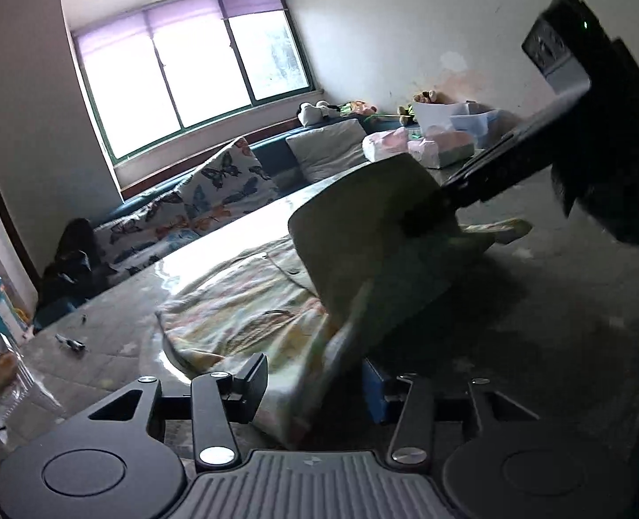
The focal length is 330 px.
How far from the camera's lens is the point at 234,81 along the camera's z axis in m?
2.67

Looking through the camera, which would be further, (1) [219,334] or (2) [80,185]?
(2) [80,185]

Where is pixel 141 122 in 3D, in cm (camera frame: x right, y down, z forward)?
(-151.6, -120.6, 236.5)

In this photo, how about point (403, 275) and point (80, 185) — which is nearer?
point (403, 275)

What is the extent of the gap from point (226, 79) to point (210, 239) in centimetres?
267.8

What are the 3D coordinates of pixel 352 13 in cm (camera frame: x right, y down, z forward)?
(27.1, -201.2, 213.2)

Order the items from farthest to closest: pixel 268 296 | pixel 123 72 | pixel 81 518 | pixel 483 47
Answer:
pixel 123 72
pixel 483 47
pixel 268 296
pixel 81 518

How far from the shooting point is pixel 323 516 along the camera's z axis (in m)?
0.04

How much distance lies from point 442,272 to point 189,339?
0.25 meters

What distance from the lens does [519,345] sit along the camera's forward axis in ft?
0.63

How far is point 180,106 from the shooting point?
98.36 inches

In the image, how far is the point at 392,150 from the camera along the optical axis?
0.75 metres

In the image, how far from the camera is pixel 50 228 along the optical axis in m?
1.58

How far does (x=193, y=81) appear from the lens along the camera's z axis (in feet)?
8.16

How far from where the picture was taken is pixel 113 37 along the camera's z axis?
77.04 inches

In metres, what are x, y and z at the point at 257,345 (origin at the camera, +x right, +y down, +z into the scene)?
(-0.053, 0.073, 0.270)

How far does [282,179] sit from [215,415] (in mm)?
2192

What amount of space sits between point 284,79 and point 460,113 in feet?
6.30

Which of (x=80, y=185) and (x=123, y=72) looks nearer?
(x=80, y=185)

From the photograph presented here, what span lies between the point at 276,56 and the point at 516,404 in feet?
11.28

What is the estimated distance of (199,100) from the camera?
2568 mm

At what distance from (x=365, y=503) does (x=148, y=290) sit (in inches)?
20.49

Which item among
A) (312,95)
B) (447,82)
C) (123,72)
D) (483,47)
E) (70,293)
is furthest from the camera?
(312,95)
